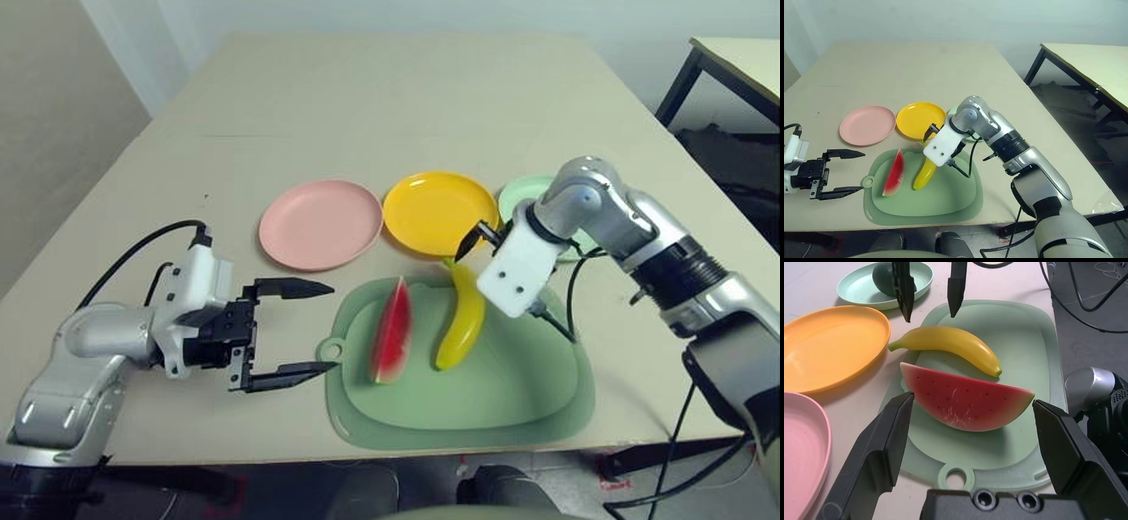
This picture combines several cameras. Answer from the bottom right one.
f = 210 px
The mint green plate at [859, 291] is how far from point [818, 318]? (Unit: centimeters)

Best guess: 12.1 cm.

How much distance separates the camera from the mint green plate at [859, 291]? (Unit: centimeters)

45.3 cm.

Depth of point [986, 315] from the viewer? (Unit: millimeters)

Looks like 371 mm.

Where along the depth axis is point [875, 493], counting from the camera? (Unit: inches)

Roughly 3.3 in.

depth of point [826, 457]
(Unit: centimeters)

It's about 19.4 cm away.

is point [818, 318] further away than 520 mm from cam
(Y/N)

N

